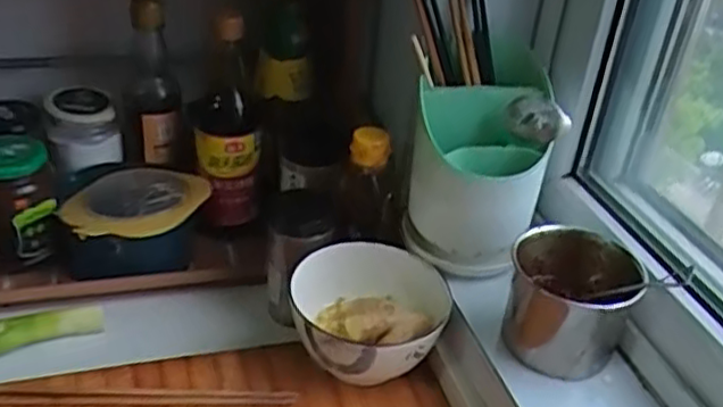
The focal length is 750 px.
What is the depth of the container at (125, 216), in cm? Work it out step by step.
Endpoints: (58, 208), (200, 208)
True size ~ 13.9 cm
Size in the image = 200 - 58 = 142 px
Distance from the camera = focal length * true size / size in the image = 750 * 13.9 / 142 = 73.4 cm
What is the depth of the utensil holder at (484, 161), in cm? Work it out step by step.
Endpoints: (494, 37), (465, 277)
True size ~ 21.2 cm
Size in the image = sqrt((494 - 465)**2 + (277 - 37)**2) = 242 px
Distance from the camera = focal length * true size / size in the image = 750 * 21.2 / 242 = 65.7 cm
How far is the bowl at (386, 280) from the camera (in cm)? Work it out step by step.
Endpoints: (289, 304), (453, 304)
True size ~ 13.7 cm
Size in the image = 453 - 289 = 164 px
Distance from the camera = focal length * true size / size in the image = 750 * 13.7 / 164 = 62.7 cm
